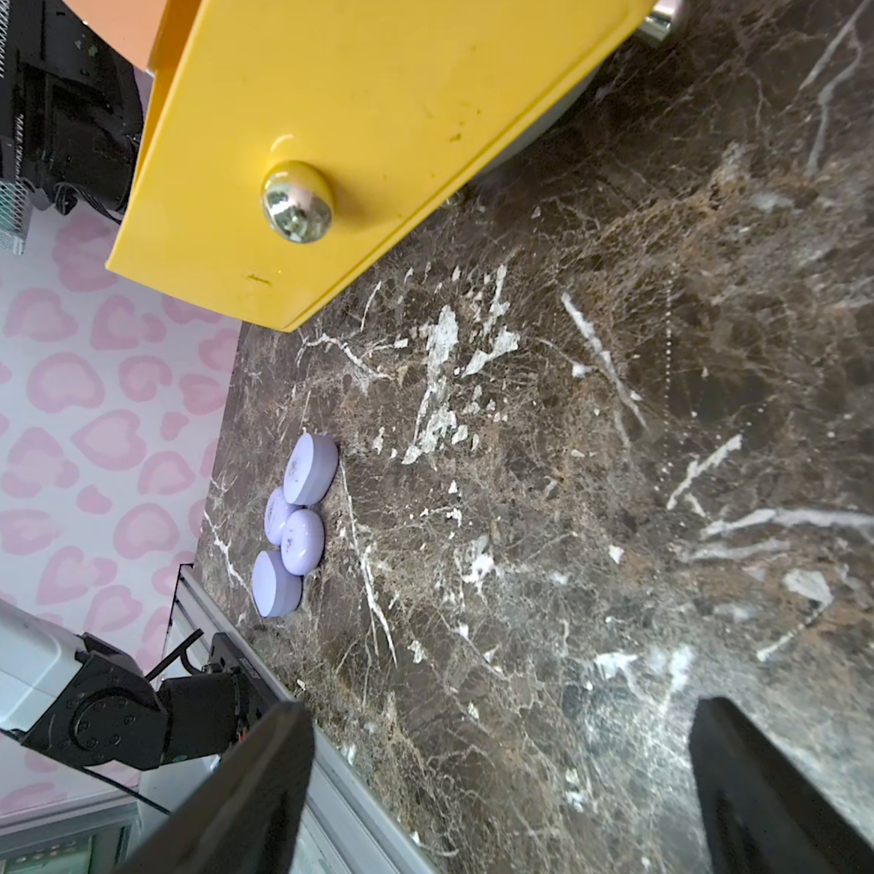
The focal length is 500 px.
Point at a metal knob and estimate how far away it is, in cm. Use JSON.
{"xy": [297, 190], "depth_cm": 15.4}
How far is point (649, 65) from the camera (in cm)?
24.6
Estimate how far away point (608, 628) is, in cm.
21.4
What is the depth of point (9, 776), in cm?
60.6
